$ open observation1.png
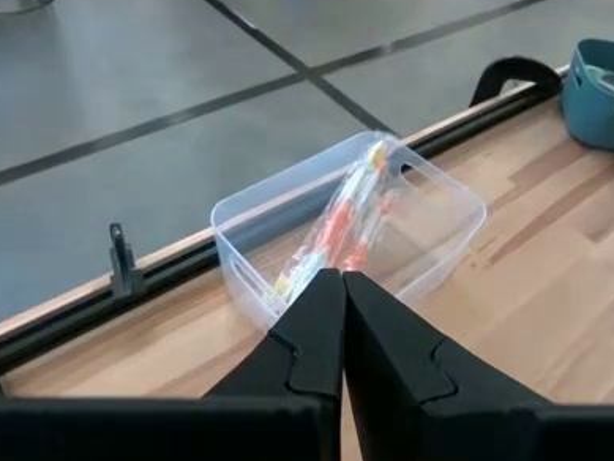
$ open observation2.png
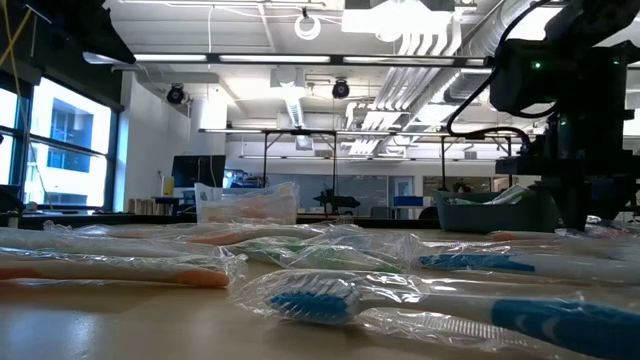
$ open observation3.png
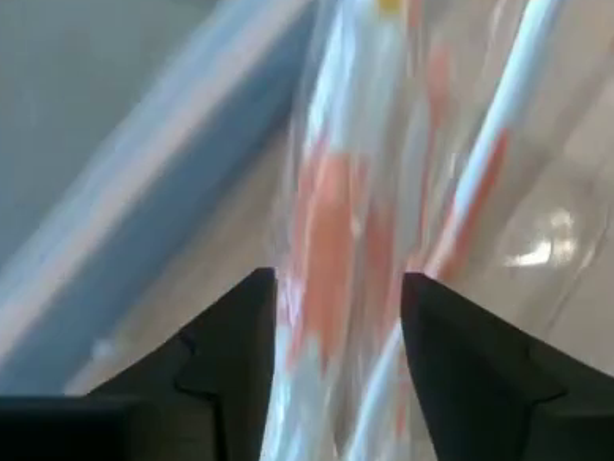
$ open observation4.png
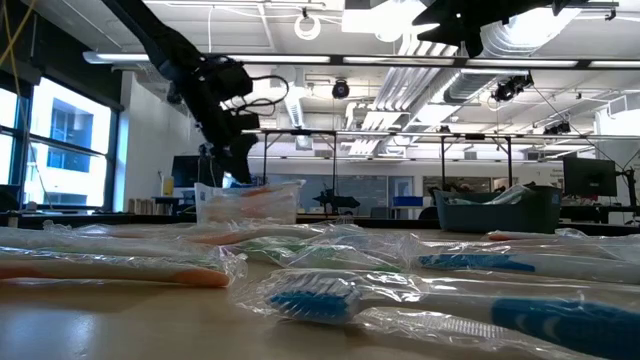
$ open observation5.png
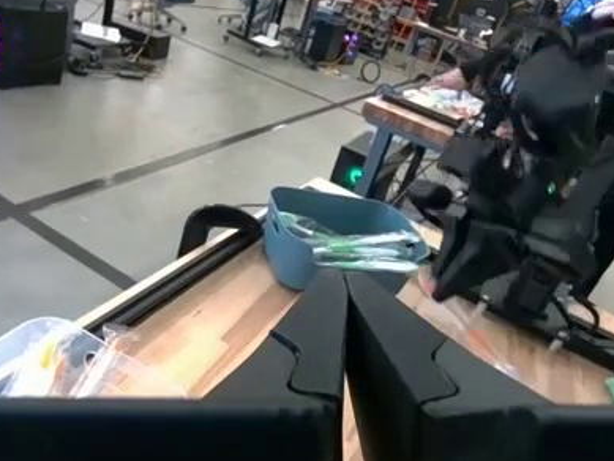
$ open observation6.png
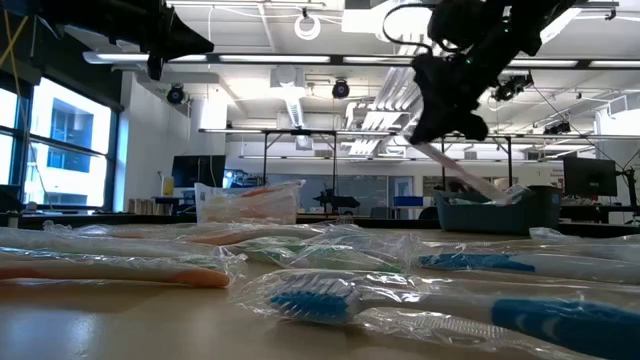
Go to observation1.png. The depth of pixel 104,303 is 0.396 meters.
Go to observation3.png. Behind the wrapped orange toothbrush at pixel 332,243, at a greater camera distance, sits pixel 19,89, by 1.089 meters.
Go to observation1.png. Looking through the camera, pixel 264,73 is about 2.313 meters away.
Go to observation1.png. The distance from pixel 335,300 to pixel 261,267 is 0.360 meters.
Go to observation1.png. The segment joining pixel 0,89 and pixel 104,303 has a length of 2.087 meters.
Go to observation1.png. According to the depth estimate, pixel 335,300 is 0.089 meters from the camera.
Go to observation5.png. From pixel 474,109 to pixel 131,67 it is 3.183 meters.
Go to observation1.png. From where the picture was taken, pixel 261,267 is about 0.445 meters away.
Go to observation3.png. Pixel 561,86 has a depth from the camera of 0.203 meters.
